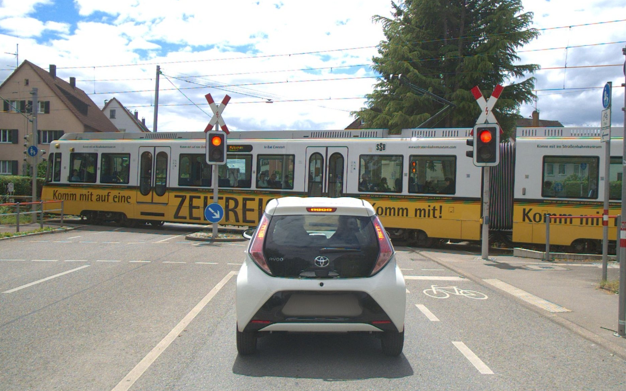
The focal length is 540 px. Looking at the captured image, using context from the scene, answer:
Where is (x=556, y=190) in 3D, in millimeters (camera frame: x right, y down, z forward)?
(7106, -136, 15729)

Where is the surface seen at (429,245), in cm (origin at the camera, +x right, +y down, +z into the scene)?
(393, 160, 1832)

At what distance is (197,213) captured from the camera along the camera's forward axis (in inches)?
806

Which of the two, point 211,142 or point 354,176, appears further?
point 354,176

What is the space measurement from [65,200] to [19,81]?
120 ft

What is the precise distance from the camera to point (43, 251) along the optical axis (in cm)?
1363

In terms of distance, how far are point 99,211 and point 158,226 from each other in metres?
2.41

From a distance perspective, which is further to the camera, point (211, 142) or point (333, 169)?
point (333, 169)

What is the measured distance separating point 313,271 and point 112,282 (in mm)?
5473

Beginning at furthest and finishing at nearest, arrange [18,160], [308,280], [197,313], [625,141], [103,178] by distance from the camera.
1. [18,160]
2. [103,178]
3. [625,141]
4. [197,313]
5. [308,280]

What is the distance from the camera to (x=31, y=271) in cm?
1038

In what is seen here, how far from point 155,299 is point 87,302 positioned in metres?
0.89

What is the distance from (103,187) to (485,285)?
683 inches

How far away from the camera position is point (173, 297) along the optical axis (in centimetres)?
787

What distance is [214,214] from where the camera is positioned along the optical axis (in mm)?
17217

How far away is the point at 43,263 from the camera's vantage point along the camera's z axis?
11.6 m

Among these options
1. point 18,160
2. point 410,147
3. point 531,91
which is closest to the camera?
point 410,147

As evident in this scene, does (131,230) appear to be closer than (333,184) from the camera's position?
No

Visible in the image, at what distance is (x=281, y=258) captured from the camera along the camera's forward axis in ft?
16.4

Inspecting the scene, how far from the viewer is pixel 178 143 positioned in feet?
68.7

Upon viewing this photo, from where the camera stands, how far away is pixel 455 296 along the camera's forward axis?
8.30 meters

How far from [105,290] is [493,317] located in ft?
18.6

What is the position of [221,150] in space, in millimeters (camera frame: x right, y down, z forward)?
(-2850, -1350, 16968)
